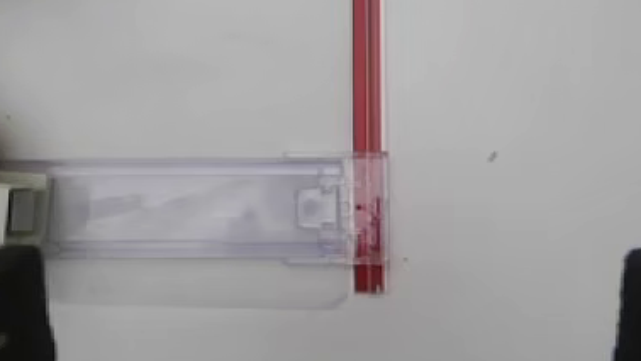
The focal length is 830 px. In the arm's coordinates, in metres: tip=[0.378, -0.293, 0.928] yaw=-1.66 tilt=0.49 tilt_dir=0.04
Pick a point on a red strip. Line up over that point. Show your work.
Red strip: at (370, 277)
Spot straight below the gripper: (363, 229)
Error right in the image ≈ 0.003 m
Error up in the image ≈ -0.017 m
Image right, in the arm's axes = (cos(yaw), sin(yaw)) = (cos(-1.66), sin(-1.66)) = (-0.089, -0.996)
Image up, in the arm's axes = (-sin(yaw), cos(yaw)) = (0.996, -0.089)
Move = error right × image right + error up × image up = 0.003 × (-0.089, -0.996) + (-0.017) × (0.996, -0.089) = (-0.017, -0.001) m
Target = tip + move = (0.378, -0.293) + (-0.017, -0.001) = (0.361, -0.294) m
Length of the move = √((-0.017)² + (-0.001)²) = 0.017 m
Lined up before the move (within 0.02 m)? 0.017 < 0.02, so yes
